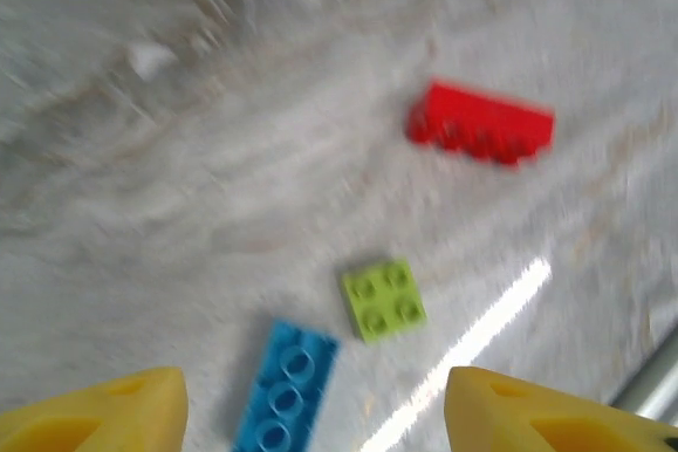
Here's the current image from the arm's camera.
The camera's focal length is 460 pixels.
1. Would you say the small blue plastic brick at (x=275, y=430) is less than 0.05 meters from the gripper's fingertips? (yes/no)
No
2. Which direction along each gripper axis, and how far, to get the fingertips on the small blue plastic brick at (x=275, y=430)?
Left 0.016 meters; down 0.094 meters; forward 0.069 meters
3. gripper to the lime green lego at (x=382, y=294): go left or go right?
Right
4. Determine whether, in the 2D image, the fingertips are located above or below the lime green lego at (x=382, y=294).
Below
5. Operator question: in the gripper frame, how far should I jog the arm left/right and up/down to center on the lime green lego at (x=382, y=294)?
Right 0.031 meters; down 0.050 meters
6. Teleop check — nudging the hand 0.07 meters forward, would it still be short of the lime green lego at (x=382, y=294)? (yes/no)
Yes
